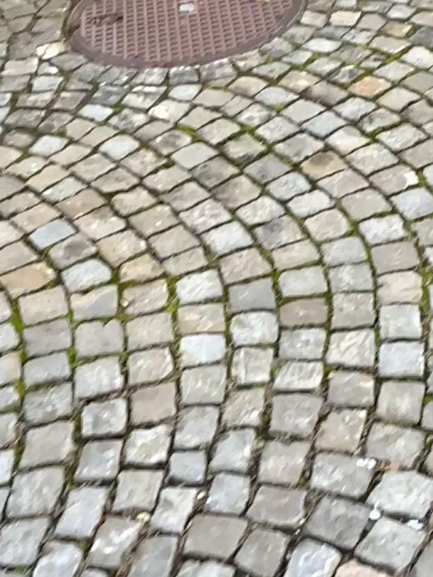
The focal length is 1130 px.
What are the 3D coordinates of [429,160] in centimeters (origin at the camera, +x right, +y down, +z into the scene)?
(51, -30, 264)

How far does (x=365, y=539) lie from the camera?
6.04 ft

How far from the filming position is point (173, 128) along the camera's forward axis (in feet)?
9.53

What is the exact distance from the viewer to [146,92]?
3.07 metres

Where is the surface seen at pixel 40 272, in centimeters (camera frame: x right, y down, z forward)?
(-38, -4, 251)

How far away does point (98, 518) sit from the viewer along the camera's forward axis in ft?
6.44

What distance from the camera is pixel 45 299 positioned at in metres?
2.44

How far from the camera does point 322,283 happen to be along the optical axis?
235 cm

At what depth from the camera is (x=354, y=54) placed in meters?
3.10

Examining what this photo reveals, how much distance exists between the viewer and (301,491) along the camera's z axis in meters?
1.94

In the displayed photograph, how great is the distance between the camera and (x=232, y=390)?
2.15 meters

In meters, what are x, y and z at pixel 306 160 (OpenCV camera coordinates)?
(0.22, -0.31, 2.71)
